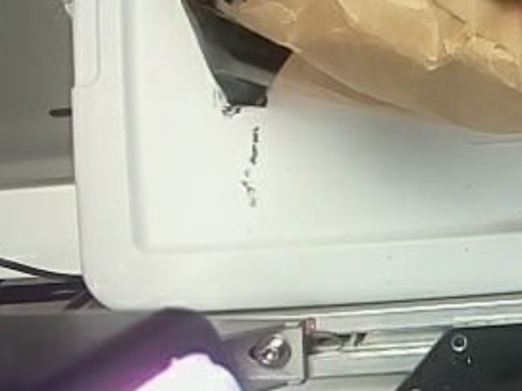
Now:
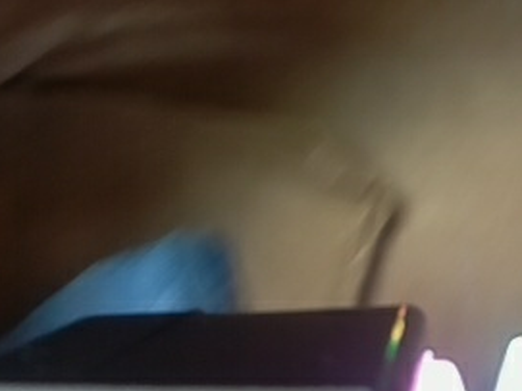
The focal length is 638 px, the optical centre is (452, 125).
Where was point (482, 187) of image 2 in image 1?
out of view
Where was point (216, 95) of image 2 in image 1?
out of view
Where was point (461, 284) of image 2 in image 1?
out of view
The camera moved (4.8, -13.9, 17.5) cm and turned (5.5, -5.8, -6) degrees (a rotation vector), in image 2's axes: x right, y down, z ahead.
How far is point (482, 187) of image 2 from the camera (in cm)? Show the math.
Same point in image 1: out of view, so can't triangulate
Depth by eye ≈ 13.6 cm
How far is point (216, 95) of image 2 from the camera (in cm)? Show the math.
Same point in image 1: out of view, so can't triangulate
Depth by eye ≈ 14.3 cm
